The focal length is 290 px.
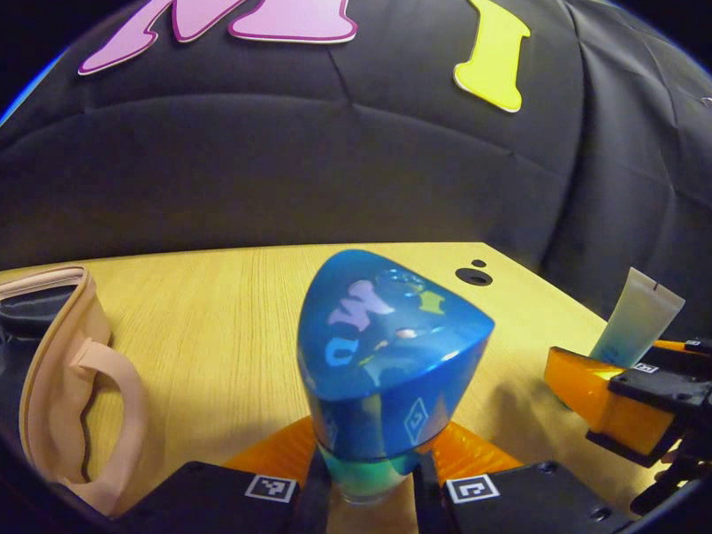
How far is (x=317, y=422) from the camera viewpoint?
70mm

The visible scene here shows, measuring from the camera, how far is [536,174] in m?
0.443

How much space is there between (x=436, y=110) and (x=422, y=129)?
0.130ft

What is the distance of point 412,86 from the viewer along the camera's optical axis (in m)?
0.299

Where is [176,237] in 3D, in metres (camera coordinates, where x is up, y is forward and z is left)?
(0.051, 0.349, 0.257)

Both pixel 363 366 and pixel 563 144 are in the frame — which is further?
pixel 563 144

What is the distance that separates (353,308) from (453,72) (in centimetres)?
42.0

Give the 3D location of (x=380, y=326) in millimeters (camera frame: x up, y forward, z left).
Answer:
(-15, 64, -6)

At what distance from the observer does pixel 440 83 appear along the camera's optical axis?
30.4cm

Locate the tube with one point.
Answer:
(636, 311)

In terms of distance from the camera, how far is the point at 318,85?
271 mm

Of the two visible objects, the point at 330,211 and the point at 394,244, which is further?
the point at 394,244

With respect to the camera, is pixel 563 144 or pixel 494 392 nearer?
pixel 494 392

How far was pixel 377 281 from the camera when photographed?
0.246ft

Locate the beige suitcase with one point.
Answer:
(65, 374)

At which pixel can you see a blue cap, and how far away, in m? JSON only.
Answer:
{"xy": [388, 348], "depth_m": 0.059}

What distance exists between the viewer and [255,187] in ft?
1.118

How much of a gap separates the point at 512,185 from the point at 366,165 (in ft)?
0.922

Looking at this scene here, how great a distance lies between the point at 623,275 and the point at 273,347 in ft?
2.283

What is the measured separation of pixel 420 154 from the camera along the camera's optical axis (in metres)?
0.370
